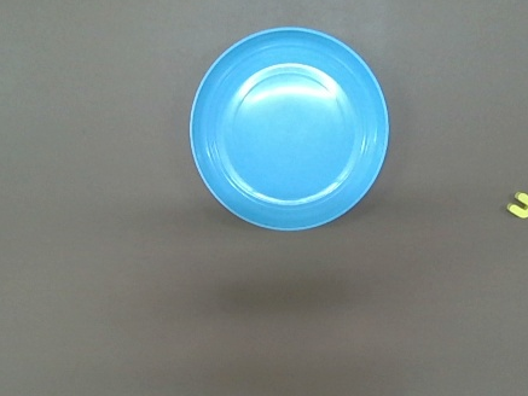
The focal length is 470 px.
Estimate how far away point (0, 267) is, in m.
0.546
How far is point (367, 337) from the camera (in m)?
0.548
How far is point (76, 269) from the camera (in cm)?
54.2
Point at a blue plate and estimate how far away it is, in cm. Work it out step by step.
Position in the image: (290, 120)
Edges: (288, 28), (288, 229)
Span in pixels = 229 - 28 = 201 px
Actual span ≈ 19.8 cm
Depth = focal length · actual span / span in pixels = 470 · 19.8 / 201 = 46.3 cm
